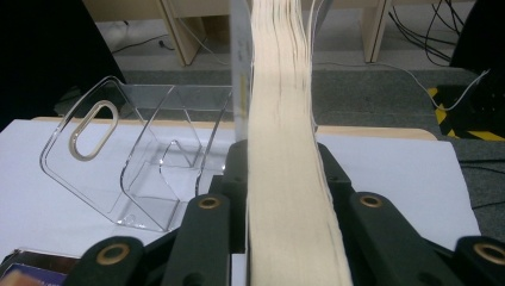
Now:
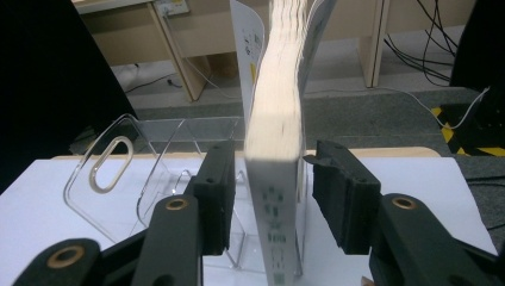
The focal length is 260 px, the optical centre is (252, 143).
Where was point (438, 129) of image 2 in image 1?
[432, 110]
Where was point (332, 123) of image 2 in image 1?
[328, 97]
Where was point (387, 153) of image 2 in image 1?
[384, 132]
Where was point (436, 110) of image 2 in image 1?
[432, 90]
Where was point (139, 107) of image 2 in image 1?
[128, 69]
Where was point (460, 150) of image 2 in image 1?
[450, 132]
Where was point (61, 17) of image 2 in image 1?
out of view
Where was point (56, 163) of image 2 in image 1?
[37, 125]
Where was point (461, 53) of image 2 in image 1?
[466, 32]
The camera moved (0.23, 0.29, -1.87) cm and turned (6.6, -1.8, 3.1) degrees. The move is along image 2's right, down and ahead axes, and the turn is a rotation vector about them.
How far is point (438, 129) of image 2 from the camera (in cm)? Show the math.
Match in image 1: (432, 110)
Lens distortion: small
Corrected for the turn = (432, 110) rotated by (-6.6, 1.8, -3.1) degrees = (441, 130)
Disparity in x = 441 − 438 = 3 px, too small to triangulate
Depth ≈ 127.5 cm
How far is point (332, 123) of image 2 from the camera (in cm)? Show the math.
Match in image 1: (328, 97)
Lens distortion: small
Corrected for the turn = (328, 97) rotated by (-6.6, 1.8, -3.1) degrees = (334, 123)
Disparity in x = 334 − 332 = 2 px, too small to triangulate
Depth ≈ 144.7 cm
